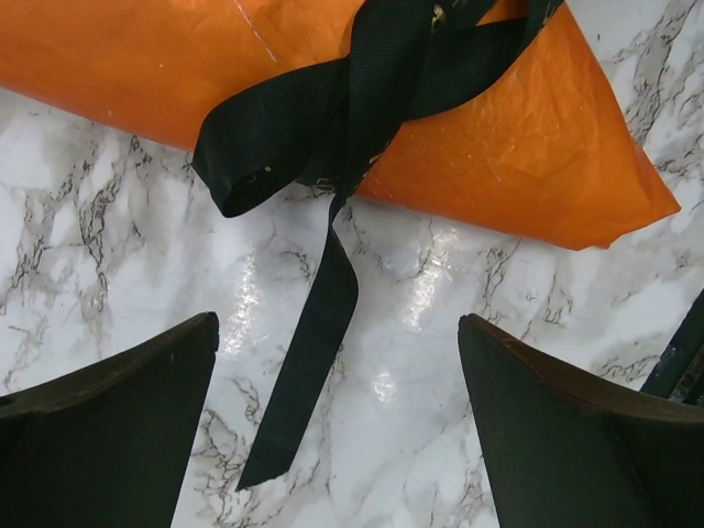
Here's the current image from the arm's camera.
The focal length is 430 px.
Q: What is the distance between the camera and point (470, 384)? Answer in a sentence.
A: Point (470, 384) is at a depth of 138 mm.
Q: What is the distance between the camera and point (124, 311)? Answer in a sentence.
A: Point (124, 311) is at a depth of 221 mm.
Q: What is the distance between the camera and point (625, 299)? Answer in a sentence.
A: Point (625, 299) is at a depth of 229 mm.
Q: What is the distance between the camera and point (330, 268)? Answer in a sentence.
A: Point (330, 268) is at a depth of 218 mm.
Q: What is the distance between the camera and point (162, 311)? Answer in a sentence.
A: Point (162, 311) is at a depth of 221 mm.
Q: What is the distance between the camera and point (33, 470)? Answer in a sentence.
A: Point (33, 470) is at a depth of 65 mm.
